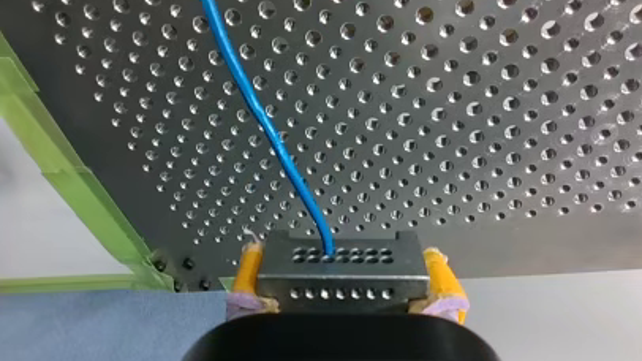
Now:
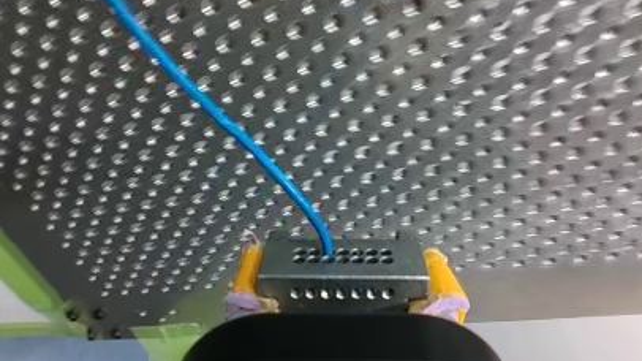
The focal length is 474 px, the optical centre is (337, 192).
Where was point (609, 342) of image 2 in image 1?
out of view
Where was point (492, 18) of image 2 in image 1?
out of view
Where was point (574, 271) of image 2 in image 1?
out of view
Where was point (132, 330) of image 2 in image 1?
[221, 280]
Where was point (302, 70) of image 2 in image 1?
out of view
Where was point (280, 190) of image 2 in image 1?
[402, 120]
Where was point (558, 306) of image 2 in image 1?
out of view
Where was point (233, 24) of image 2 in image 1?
out of view
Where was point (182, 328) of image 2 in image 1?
hidden
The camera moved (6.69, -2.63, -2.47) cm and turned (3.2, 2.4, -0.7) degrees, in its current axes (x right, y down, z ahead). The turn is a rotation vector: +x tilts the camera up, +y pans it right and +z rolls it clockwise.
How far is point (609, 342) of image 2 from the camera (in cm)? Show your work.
In image 1: out of view, so can't triangulate
Depth ≈ 46.7 cm
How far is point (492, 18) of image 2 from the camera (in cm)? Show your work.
In image 1: out of view, so can't triangulate
Depth ≈ 23.2 cm
